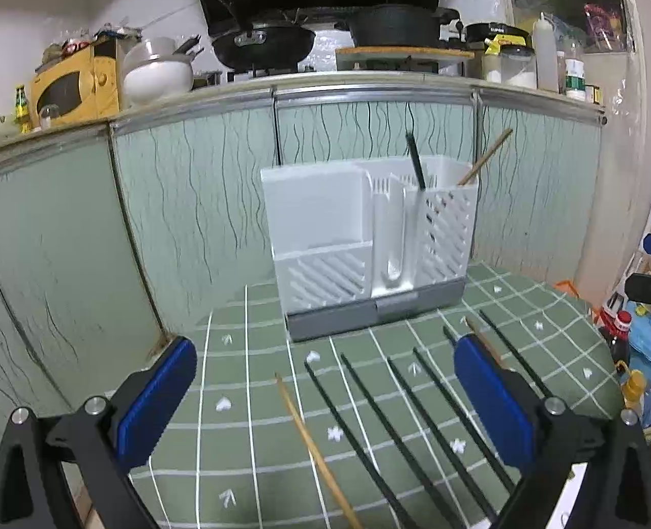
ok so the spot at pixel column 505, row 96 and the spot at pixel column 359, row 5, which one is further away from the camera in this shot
The spot at pixel column 359, row 5
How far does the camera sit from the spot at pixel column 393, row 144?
63.3 centimetres
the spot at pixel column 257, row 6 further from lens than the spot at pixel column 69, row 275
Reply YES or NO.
YES
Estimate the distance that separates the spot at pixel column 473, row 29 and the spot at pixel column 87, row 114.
134.8 centimetres
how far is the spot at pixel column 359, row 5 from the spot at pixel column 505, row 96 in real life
72.7 centimetres
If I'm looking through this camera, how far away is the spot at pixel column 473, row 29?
76.6 centimetres
